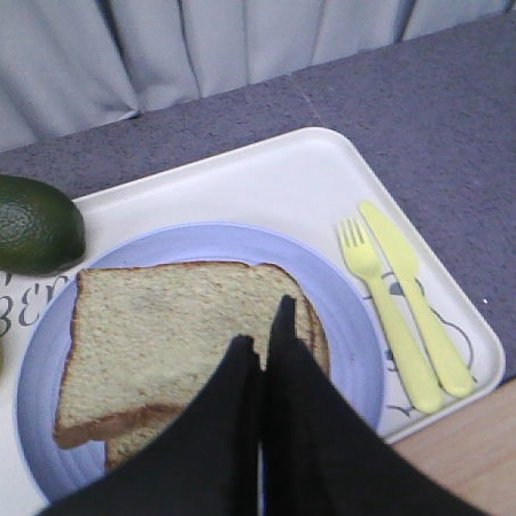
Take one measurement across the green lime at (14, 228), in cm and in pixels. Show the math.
Actual size ~ 6.3 cm
Edges: (14, 177), (14, 272)
Size in pixels = 272 - 177 = 95 px
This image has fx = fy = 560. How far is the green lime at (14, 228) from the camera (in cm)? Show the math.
Distance = focal length * actual size / size in pixels = 560 * 6.3 / 95 = 37.1 cm
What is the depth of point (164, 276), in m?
0.35
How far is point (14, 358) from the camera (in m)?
0.37
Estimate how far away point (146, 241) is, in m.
0.42
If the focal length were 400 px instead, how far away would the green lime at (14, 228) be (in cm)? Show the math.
Distance = focal length * actual size / size in pixels = 400 * 6.3 / 95 = 26.5 cm
